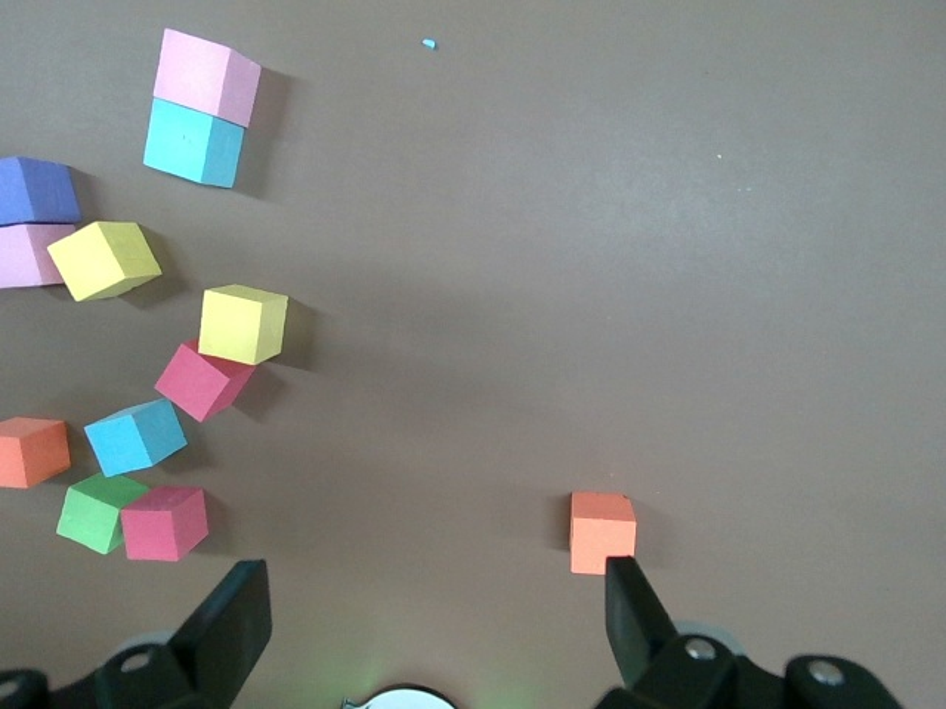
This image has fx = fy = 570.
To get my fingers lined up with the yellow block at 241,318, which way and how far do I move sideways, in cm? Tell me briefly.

About 21.0 cm to the left.

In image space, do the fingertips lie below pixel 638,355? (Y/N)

Y.

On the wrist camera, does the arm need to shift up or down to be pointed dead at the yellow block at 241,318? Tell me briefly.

Up, in the image.

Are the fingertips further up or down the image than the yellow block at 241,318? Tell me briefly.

The fingertips are further down in the image.

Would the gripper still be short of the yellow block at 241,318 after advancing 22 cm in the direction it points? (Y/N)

Y

